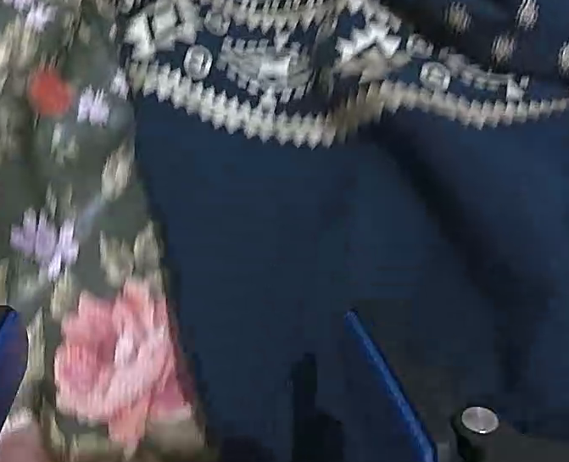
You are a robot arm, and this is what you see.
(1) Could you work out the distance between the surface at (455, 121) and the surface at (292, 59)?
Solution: Best guess: 8.8 centimetres.
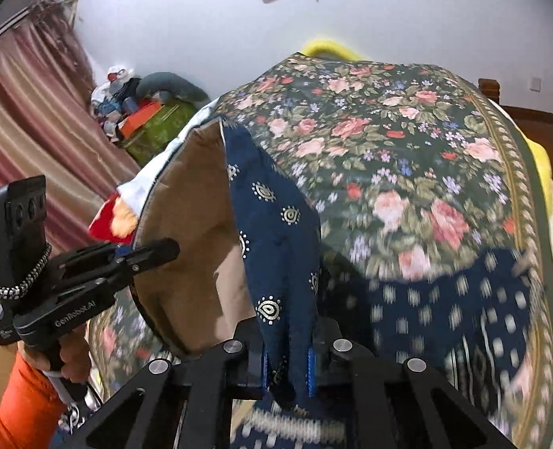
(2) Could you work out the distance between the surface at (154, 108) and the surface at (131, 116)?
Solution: Best guess: 19.1 centimetres.
